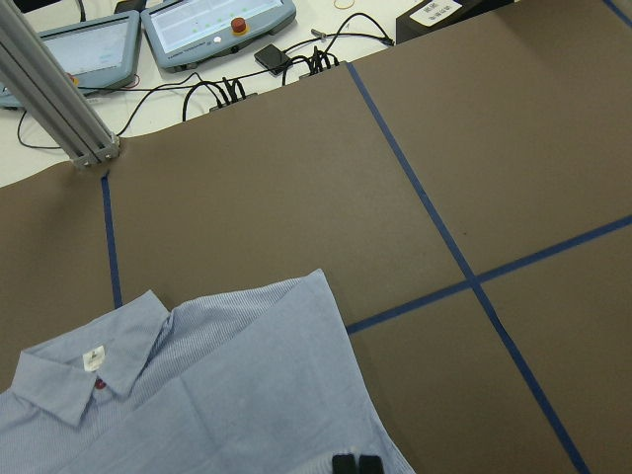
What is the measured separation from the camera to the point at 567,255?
50.1cm

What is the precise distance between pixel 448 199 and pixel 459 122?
12.7cm

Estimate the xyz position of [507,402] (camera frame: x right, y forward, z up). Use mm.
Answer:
(182, 437, -160)

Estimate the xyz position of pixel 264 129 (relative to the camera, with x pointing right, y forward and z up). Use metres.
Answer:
(-0.077, 0.666, 0.154)

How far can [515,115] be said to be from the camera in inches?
24.03

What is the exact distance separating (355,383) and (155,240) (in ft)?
1.038

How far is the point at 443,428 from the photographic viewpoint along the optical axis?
43.4 cm

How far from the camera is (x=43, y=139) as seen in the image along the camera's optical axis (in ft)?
2.910

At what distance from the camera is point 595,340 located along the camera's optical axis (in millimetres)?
453

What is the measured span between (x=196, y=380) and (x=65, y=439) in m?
0.147

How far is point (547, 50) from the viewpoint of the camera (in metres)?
0.661

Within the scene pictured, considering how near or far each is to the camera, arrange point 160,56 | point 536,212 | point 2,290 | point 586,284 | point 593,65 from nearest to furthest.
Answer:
1. point 586,284
2. point 536,212
3. point 2,290
4. point 593,65
5. point 160,56

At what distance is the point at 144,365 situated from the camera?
0.504 metres

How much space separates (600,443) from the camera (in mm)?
408

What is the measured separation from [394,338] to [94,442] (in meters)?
0.329

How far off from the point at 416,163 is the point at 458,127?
0.268 feet

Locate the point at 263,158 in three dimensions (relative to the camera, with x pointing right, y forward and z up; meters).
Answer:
(-0.076, 0.638, 0.108)

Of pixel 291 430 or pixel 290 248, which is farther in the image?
pixel 290 248

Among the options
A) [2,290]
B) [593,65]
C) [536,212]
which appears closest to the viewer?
[536,212]

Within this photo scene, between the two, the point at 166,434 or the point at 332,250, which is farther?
the point at 332,250

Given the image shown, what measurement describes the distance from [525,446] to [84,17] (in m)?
1.202

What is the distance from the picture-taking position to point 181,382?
19.19 inches
